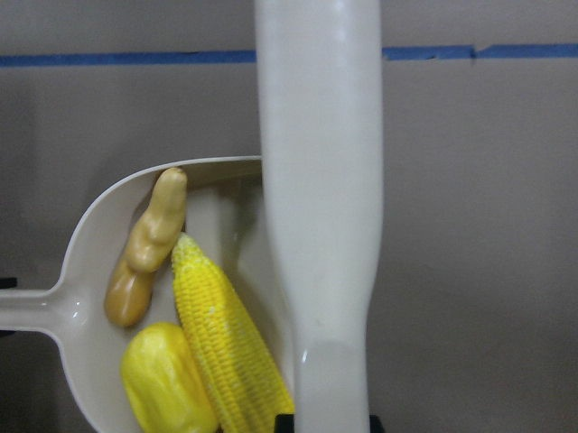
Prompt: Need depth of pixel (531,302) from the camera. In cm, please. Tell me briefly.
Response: Pixel (531,302) is at a depth of 32.6 cm.

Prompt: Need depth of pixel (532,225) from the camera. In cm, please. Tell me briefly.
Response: Pixel (532,225) is at a depth of 31.9 cm.

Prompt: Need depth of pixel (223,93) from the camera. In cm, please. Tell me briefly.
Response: Pixel (223,93) is at a depth of 34.0 cm.

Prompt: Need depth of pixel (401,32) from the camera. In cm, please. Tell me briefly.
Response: Pixel (401,32) is at a depth of 31.6 cm.

